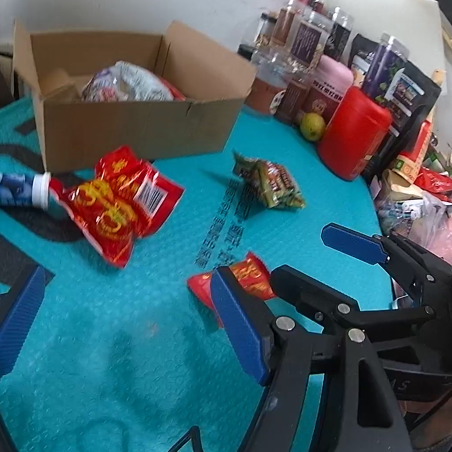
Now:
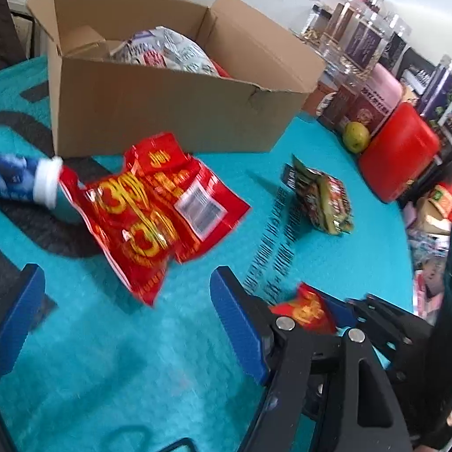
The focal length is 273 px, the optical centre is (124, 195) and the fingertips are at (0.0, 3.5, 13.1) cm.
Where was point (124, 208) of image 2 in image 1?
[94, 201]
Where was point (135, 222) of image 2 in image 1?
[104, 210]
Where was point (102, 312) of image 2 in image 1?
[88, 278]
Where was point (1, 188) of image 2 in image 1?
[9, 197]
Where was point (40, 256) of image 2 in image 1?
[41, 243]
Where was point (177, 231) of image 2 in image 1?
[136, 214]
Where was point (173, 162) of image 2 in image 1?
[129, 167]
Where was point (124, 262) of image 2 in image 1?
[100, 239]
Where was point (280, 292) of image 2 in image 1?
[231, 258]
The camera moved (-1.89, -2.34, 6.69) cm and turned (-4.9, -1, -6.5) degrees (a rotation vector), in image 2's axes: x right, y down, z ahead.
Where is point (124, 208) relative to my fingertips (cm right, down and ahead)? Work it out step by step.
Match in image 1: (94, 201)
Lens distortion: small
Without the rotation = (94, 201) rotated by (4.9, 1, 6.5) degrees = (100, 175)
Parallax in y = 175 - 208 = -33 px
Pixels from centre = 175 - 195 = -20 px
Depth = (focal length × move down - pixels from centre × move ahead) / parallax = (273 × (-2.34) - (-20) × 6.69) / (-33) = (-638.82 - (-133.8)) / (-33) = -505.02 / (-33) = 15.3 cm
Right of the camera = (x - centre x) × depth / focal length = (124 - 124) × 15.3 / 273 = 0.0 cm
Down from the camera = (y - centre y) × depth / focal length = (208 - 195) × 15.3 / 273 = 0.7 cm
From the fingertips = (right, down, depth) - fingertips = (0.0, 0.7, 15.3) - (0.0, 3.5, 13.1) = (0.0, -2.8, 2.2) cm
Would the fingertips close on that exact spot? no
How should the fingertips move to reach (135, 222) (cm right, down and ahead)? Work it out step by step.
Match in image 1: (104, 210)
Lens distortion: small
Without the rotation = (104, 210) rotated by (4.9, 1, 6.5) degrees = (109, 185)
Parallax in y = 185 - 222 = -37 px
Pixels from centre = 185 - 195 = -10 px
Depth = (focal length × move down - pixels from centre × move ahead) / parallax = (273 × (-2.34) - (-10) × 6.69) / (-37) = (-638.82 - (-66.9)) / (-37) = -571.92 / (-37) = 15.5 cm
Right of the camera = (x - centre x) × depth / focal length = (135 - 124) × 15.5 / 273 = 0.6 cm
Down from the camera = (y - centre y) × depth / focal length = (222 - 195) × 15.5 / 273 = 1.5 cm
From the fingertips = (right, down, depth) - fingertips = (0.6, 1.5, 15.5) - (0.0, 3.5, 13.1) = (0.6, -2.0, 2.4) cm
Would the fingertips close on that exact spot? no
